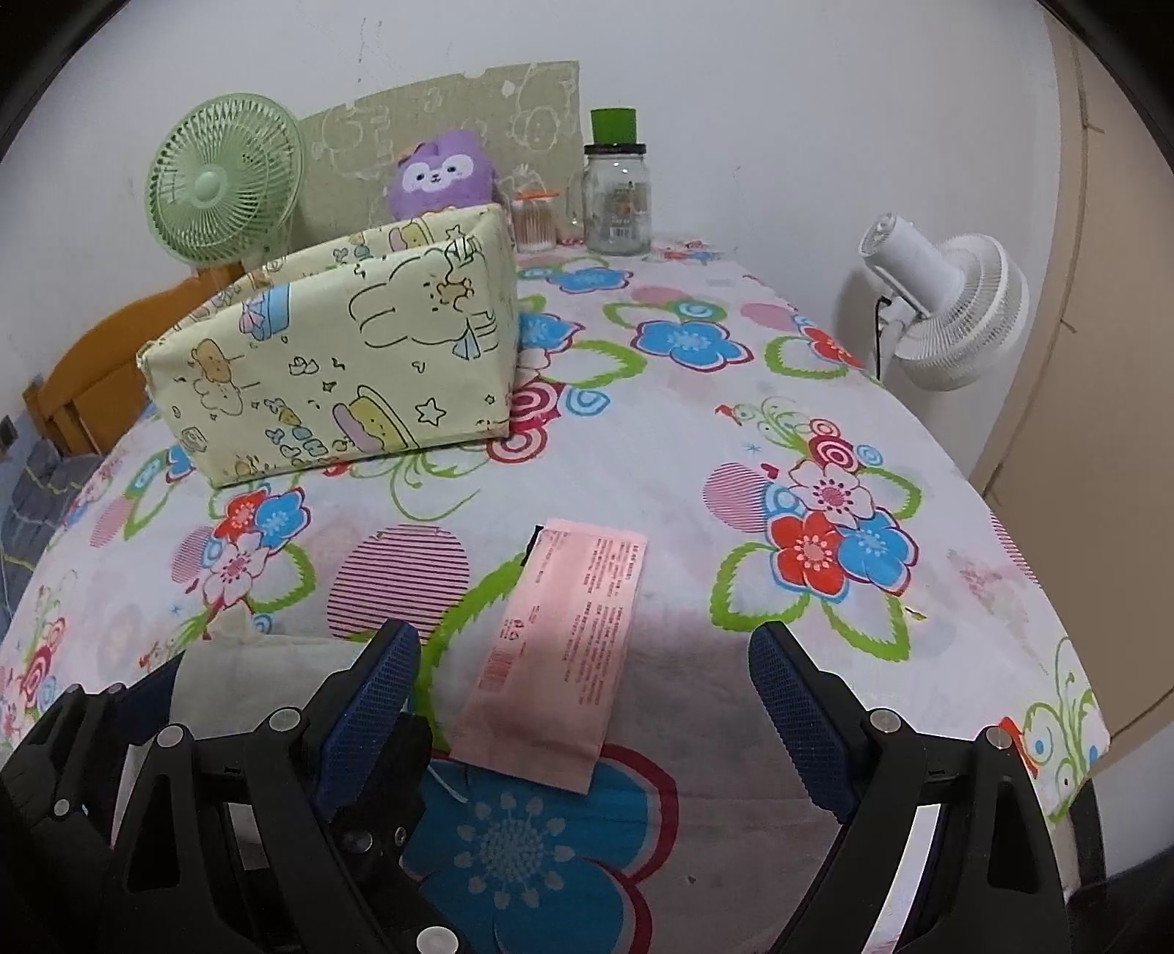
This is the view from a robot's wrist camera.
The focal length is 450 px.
Out of the purple plush and the yellow cartoon-print fabric box, the one further from the camera is the purple plush.
In this image, the depth of the pink packet is roughly 11.2 centimeters.
The depth of the floral cloth near (679,405) is 22.9 centimeters.
A gripper closing on the pink packet needs an opening of about 3.7 centimeters.
The distance of the pink packet near (536,713) from the floral cloth near (679,405) is about 17.1 centimeters.
